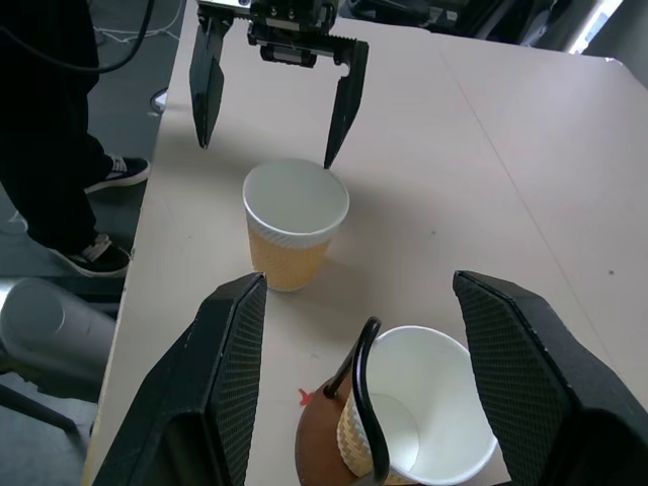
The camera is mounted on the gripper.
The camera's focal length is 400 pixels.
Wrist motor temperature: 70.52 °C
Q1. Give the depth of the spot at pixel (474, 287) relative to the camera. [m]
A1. around 0.093 m

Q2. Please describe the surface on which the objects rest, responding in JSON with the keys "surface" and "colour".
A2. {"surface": "table", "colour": "off-white"}

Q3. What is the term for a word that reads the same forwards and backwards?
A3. A palindrome

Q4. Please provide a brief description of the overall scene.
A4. Two paper cups with white interiors and tan exteriors are on a pale tabletop, one of them beside a brown object with a dark, curved handle-like part. Black gripper fingers frame the lower part of the view, and another black gripper is visible at the top. A person's dark trousers and shoes can be seen on the left, beyond the edge of the table.

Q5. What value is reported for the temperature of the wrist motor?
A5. 70.52 °C

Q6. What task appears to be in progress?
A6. The robot appears to be handling paper cups, possibly placing them in or removing them from a holder.

